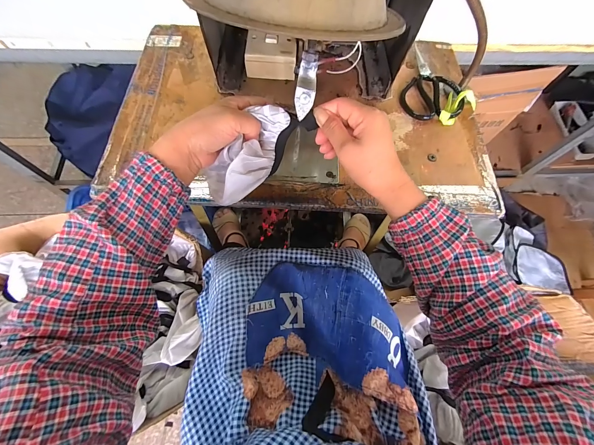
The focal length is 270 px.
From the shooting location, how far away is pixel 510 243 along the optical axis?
3.275ft

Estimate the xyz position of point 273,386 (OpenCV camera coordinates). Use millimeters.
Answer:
(-39, 269, 436)

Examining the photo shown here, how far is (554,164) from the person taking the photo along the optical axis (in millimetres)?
1154

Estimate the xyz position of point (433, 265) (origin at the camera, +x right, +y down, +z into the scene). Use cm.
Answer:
(14.2, 4.5, 27.6)

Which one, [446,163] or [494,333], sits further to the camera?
[446,163]

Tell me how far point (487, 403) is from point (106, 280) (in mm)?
363

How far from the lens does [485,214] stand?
395 millimetres

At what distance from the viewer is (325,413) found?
38.6 centimetres

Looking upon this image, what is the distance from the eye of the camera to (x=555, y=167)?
1169 millimetres

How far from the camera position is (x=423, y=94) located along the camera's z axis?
1.579 ft

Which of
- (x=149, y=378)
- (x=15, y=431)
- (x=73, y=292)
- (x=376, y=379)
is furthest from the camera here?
(x=149, y=378)

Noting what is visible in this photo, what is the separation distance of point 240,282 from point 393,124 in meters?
0.376

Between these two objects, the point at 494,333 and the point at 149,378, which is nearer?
the point at 494,333

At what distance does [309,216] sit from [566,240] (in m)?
1.179

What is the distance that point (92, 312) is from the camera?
250 millimetres

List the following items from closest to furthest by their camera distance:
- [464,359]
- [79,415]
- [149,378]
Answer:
[79,415], [464,359], [149,378]

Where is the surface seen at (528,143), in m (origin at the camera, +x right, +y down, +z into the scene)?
(1.053, -0.360, 1.211)

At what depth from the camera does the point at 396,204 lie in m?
0.290

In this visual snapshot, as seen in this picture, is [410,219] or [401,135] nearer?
[410,219]

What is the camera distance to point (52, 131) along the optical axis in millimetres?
1049

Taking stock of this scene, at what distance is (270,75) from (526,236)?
3.825 feet

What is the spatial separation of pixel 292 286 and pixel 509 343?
1.044ft

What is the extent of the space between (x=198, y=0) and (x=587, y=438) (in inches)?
18.25
